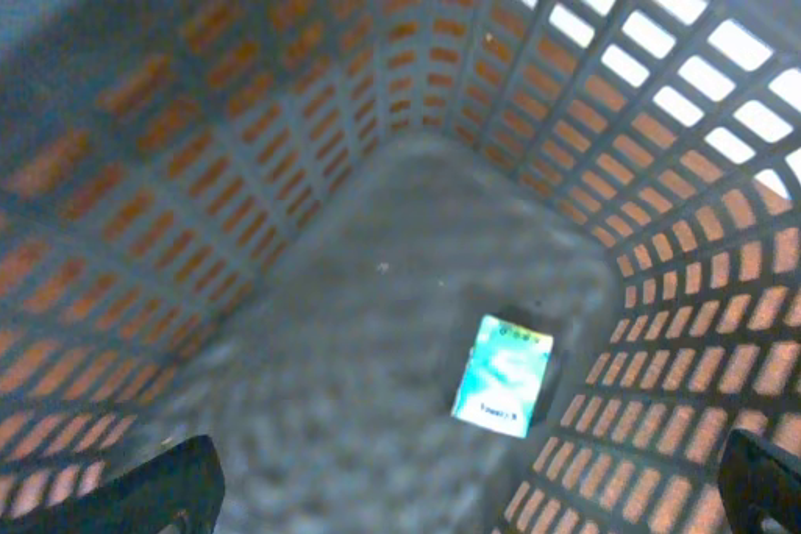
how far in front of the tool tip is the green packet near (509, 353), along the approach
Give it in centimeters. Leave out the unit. 22.7
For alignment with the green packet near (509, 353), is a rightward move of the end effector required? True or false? true
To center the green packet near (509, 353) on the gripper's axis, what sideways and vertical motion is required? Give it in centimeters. 2.5 right, then 13.0 down
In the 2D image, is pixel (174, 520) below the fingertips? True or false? true
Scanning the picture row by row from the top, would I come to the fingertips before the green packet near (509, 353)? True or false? false
